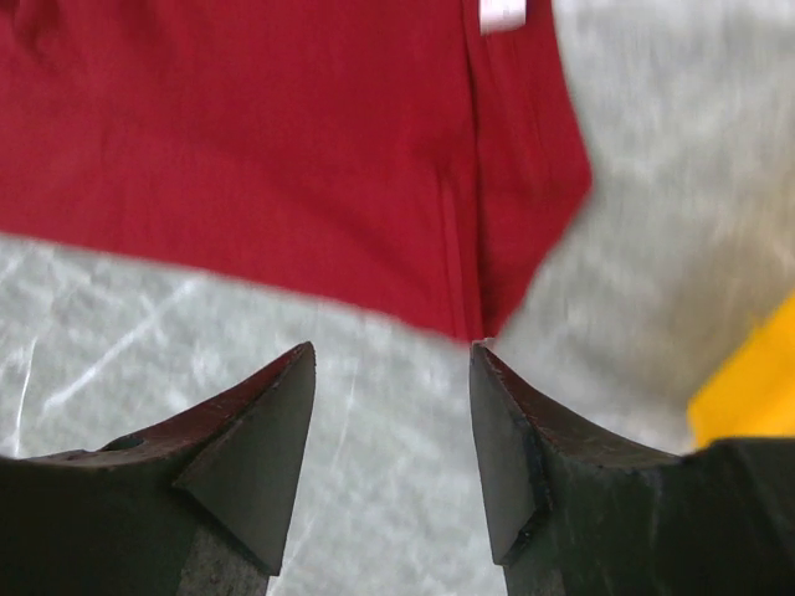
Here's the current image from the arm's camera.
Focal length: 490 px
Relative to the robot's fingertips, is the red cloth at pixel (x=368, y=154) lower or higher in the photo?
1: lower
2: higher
2
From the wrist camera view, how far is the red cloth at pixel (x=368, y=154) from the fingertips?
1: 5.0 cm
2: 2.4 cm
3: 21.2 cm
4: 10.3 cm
4
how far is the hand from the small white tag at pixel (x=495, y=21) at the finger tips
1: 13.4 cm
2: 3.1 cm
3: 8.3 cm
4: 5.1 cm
1
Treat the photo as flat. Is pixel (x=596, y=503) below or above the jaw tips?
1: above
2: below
2
